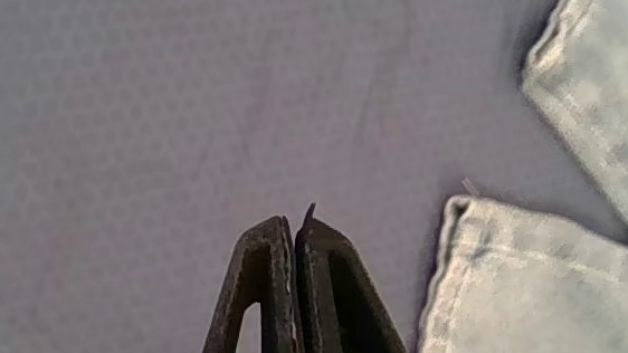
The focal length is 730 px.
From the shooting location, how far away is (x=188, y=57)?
0.299m

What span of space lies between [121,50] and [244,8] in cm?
5.6

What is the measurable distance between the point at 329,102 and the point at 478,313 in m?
0.127

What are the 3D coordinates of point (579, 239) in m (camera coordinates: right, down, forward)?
(0.134, 0.033, 0.390)

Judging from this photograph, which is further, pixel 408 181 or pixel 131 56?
pixel 408 181

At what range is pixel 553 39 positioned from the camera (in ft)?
1.272

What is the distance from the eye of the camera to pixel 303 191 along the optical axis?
1.060 feet

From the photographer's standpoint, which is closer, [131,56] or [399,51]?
[131,56]

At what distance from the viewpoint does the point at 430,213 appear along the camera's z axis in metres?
0.355

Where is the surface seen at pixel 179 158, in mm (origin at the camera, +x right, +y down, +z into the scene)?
(-55, -8, 295)

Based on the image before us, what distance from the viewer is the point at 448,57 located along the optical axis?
36.4cm

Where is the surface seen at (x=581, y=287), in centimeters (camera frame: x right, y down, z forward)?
(13.7, 5.8, 39.1)

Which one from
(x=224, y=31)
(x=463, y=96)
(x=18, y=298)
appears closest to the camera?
(x=18, y=298)

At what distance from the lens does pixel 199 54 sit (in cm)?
30.1

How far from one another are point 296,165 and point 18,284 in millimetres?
127

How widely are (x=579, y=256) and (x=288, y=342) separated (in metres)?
0.323

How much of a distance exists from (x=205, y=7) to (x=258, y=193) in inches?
3.11

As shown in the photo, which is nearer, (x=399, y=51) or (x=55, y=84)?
(x=55, y=84)

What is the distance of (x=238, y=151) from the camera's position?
1.010ft

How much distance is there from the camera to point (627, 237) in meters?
0.417

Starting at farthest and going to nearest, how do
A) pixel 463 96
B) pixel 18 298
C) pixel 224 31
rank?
pixel 463 96
pixel 224 31
pixel 18 298

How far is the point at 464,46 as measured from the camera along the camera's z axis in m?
0.369

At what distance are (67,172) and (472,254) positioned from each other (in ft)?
0.637
